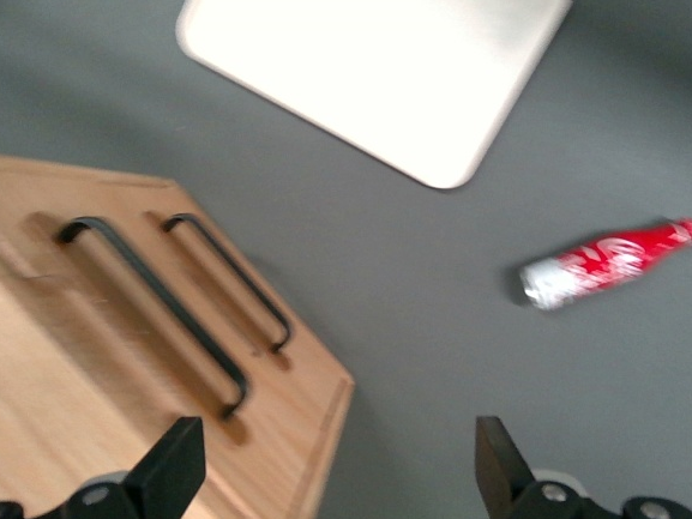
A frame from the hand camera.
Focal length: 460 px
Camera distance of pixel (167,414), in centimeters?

29.0 centimeters.

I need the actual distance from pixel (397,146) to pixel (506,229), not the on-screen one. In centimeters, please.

It's about 16.3 centimeters.

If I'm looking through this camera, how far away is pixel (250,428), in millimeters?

The depth is 347 millimeters.

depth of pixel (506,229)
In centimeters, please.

54.5 centimeters.

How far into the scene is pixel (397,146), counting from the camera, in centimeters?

54.8 centimeters or so.

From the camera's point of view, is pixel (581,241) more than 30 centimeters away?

yes

